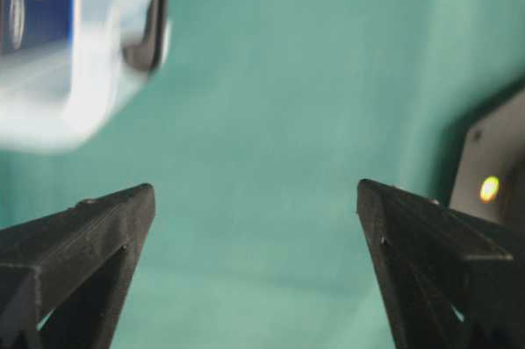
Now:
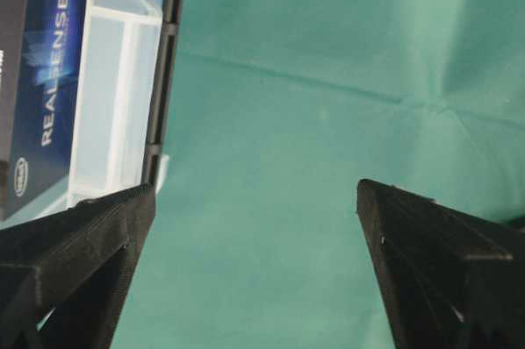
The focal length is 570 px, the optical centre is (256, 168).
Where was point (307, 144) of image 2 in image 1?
[316, 8]
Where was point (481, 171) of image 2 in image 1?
[499, 23]
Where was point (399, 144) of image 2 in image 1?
[412, 0]
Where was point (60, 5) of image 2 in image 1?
out of view
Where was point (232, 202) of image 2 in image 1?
[240, 80]
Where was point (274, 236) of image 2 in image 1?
[286, 113]
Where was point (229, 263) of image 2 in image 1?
[241, 146]
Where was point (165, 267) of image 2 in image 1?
[174, 156]
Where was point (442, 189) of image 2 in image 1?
[459, 47]
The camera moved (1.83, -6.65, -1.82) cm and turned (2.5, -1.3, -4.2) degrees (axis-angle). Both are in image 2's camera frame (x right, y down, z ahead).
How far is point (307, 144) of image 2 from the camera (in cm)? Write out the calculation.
Same point in image 1: (316, 8)
Lens distortion: small
With the camera's turn undone = (316, 8) rotated by (-2.5, 1.3, 4.2) degrees = (339, 39)
Shift in y = 39 - 144 = -105 px
Pixels from centre = 39 - 168 = -129 px
Depth = (focal length × move down - pixels from centre × move ahead) / shift = (570 × (-6.65) - (-129) × (-1.82)) / (-105) = (-3790.5 - 234.78) / (-105) = -4025.28 / (-105) = 38.3 cm
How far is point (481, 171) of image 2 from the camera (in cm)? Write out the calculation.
Same point in image 1: (499, 23)
Lens distortion: small
With the camera's turn undone = (499, 23) rotated by (-2.5, 1.3, 4.2) degrees = (521, 66)
Shift in y = 66 - 171 = -105 px
Pixels from centre = 66 - 168 = -102 px
Depth = (focal length × move down - pixels from centre × move ahead) / shift = (570 × (-6.65) - (-102) × (-1.82)) / (-105) = (-3790.5 - 185.64) / (-105) = -3976.14 / (-105) = 37.9 cm
